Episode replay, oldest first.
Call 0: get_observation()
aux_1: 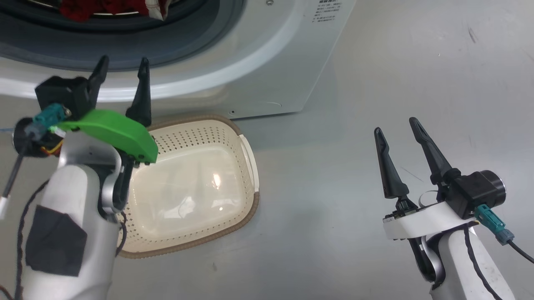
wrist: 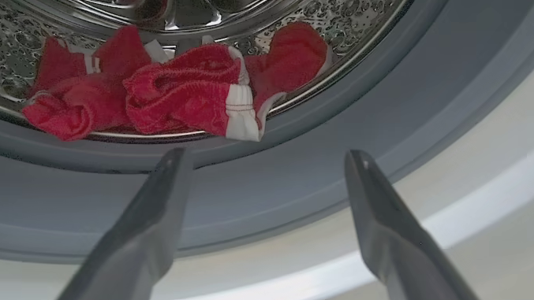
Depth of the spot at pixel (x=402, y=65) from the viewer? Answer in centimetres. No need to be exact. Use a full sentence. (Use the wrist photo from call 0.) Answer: In camera coordinates, the spot at pixel (x=402, y=65) has a depth of 18 cm.
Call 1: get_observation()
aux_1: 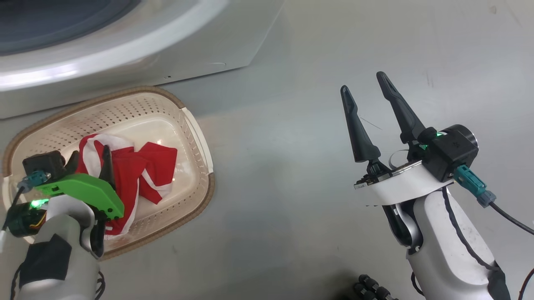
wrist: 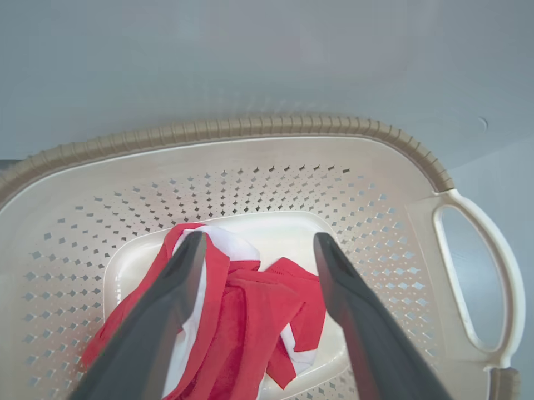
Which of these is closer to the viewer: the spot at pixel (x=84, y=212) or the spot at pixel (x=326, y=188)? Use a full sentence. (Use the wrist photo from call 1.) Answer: In the depth comparison of the spot at pixel (x=84, y=212) and the spot at pixel (x=326, y=188), the closer one is the spot at pixel (x=84, y=212).
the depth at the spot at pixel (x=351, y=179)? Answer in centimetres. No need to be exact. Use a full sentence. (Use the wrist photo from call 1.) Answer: Relative to the camera, the spot at pixel (x=351, y=179) sits at a depth of 21 cm.
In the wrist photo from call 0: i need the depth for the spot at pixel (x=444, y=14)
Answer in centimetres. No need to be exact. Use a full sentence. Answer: Measured from the camera, the spot at pixel (x=444, y=14) is 16 cm away.
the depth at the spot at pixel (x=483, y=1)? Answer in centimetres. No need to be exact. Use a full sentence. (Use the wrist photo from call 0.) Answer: The image puts the spot at pixel (x=483, y=1) at a depth of 15 cm.
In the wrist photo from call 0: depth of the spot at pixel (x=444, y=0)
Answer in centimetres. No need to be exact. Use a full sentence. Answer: Along the camera's viewing axis, the spot at pixel (x=444, y=0) is 16 cm out.
